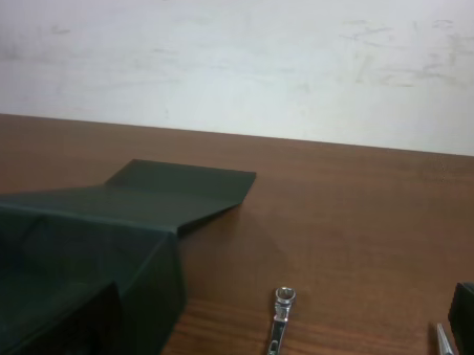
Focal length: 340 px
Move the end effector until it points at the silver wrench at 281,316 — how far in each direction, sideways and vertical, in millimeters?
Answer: 4 mm to the left, 166 mm down
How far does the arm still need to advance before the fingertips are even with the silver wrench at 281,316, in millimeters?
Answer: 146 mm
